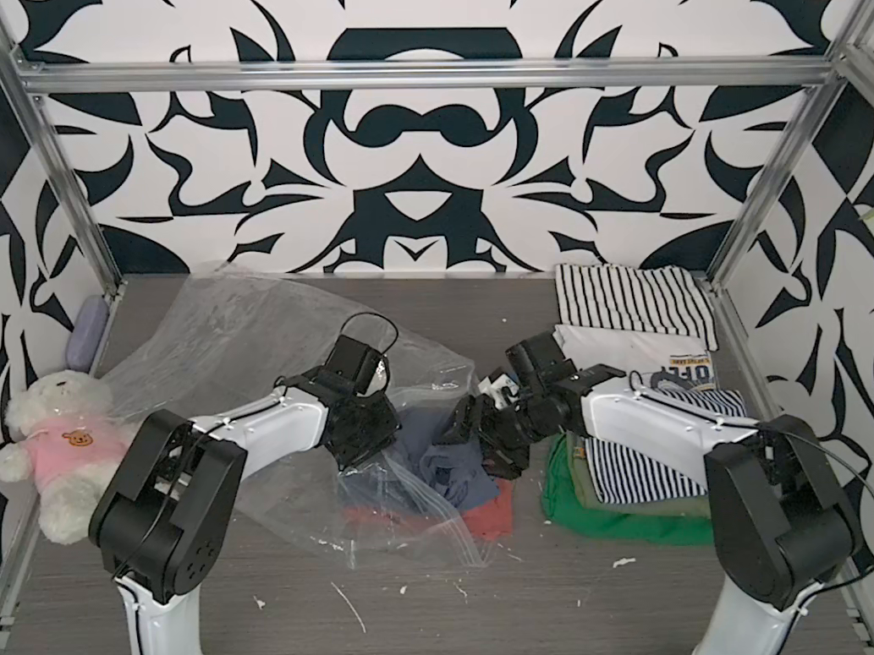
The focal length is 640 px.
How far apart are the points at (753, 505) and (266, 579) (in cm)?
61.4
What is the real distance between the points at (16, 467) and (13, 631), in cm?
21.0
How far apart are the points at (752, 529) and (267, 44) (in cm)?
85.1
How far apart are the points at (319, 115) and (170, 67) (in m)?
0.229
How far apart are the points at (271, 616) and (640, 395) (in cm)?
54.5
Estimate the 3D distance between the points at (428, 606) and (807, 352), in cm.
72.0
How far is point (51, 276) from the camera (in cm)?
106.8
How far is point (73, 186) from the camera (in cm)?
108.0
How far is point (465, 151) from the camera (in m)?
1.072
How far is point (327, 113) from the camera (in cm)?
102.4
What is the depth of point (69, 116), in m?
1.004
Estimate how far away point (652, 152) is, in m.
1.075
